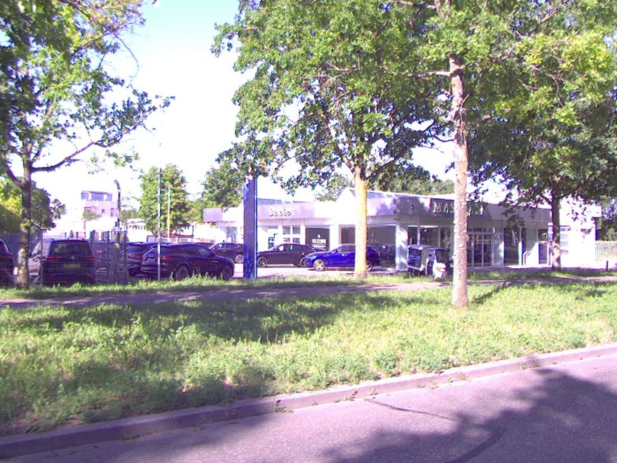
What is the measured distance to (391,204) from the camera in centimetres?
3885

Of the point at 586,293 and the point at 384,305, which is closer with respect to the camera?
the point at 384,305

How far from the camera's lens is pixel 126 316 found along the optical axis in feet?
31.1

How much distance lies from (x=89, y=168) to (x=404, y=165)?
11.5 meters

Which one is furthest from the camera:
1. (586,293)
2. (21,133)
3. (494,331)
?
(586,293)

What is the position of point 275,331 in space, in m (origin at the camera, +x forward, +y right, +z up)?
(8.66, -0.50, -1.40)

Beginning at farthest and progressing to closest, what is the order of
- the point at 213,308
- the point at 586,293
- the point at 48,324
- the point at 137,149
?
the point at 137,149
the point at 586,293
the point at 213,308
the point at 48,324

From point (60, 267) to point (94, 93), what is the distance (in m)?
6.21

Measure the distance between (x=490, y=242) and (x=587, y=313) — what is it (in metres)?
36.0

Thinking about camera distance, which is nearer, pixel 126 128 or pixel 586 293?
pixel 586 293

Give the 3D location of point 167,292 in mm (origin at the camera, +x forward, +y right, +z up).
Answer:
(13492, -3284, -1356)

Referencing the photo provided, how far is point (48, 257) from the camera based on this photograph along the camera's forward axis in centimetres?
1796

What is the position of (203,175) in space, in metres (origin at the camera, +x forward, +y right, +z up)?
(68.15, -12.32, 6.26)

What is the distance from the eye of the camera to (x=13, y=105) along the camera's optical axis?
177 inches

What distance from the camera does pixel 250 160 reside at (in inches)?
838

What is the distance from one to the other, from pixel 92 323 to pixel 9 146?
8.44 feet

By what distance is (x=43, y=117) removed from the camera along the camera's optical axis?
4.51m

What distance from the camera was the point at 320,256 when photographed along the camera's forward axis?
38.6 metres

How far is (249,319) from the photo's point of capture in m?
9.61

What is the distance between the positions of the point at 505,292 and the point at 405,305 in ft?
14.2

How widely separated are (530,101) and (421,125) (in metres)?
10.2

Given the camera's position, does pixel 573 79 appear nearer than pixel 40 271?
Yes

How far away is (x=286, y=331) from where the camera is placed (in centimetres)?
859
